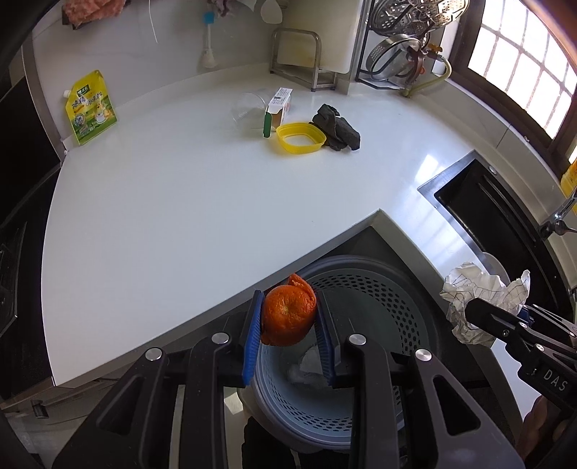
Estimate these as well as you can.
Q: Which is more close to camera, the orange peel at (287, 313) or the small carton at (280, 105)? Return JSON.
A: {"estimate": "orange peel"}
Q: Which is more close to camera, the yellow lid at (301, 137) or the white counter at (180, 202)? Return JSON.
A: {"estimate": "white counter"}
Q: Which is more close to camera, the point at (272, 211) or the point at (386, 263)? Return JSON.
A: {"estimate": "point at (272, 211)"}
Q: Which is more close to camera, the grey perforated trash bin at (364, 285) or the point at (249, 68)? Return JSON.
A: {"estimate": "grey perforated trash bin at (364, 285)"}
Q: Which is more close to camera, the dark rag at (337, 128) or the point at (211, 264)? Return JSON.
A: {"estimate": "point at (211, 264)"}
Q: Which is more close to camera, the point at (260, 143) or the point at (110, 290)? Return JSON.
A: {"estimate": "point at (110, 290)"}
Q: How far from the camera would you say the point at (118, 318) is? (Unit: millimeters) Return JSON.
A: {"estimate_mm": 168}
